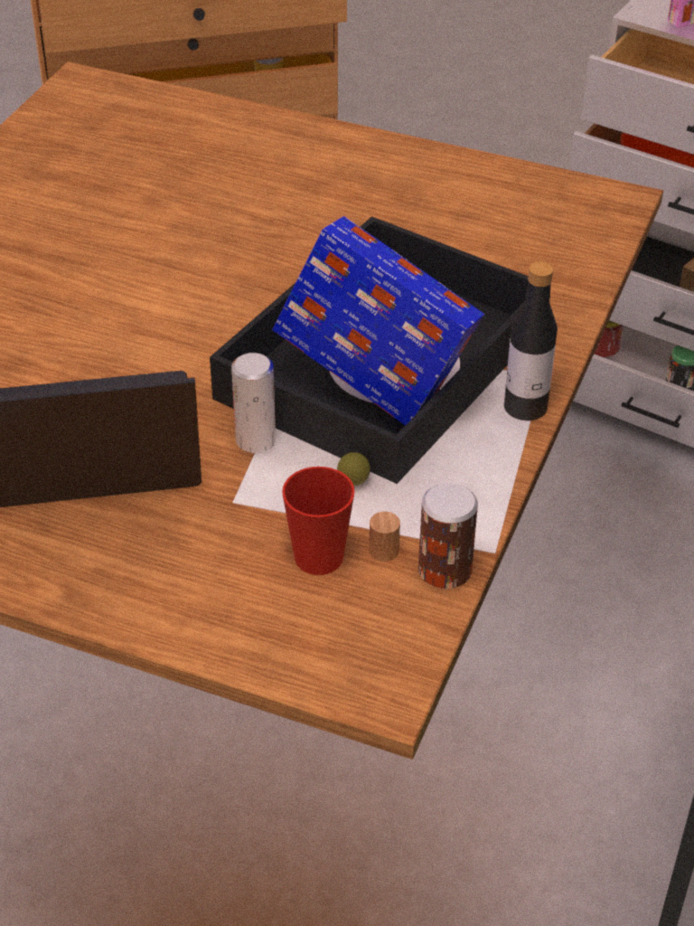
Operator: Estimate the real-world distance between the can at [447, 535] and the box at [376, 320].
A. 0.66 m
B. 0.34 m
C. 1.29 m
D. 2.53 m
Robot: B.
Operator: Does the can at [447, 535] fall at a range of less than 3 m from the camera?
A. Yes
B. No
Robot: A.
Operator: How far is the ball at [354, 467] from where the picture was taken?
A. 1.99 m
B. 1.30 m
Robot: A.
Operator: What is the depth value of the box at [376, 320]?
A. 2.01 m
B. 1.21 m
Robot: A.
